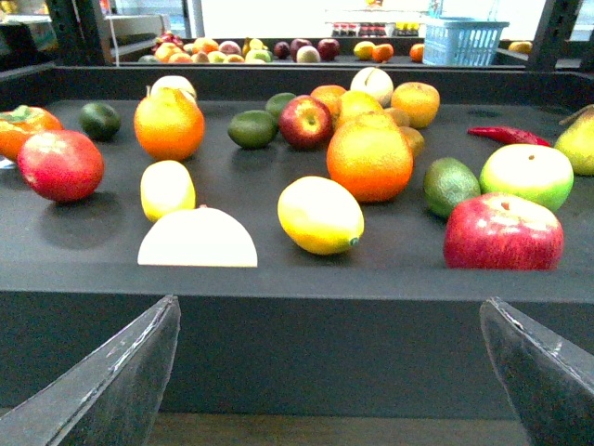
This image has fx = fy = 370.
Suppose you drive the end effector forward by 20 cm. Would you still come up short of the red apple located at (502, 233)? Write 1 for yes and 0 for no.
0
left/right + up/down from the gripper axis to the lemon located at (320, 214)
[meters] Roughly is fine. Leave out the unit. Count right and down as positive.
[0.01, 0.07]
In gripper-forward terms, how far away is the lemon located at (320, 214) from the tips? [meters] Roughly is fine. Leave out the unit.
0.20
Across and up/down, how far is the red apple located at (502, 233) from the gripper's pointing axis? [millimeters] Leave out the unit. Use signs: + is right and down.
[133, 61]
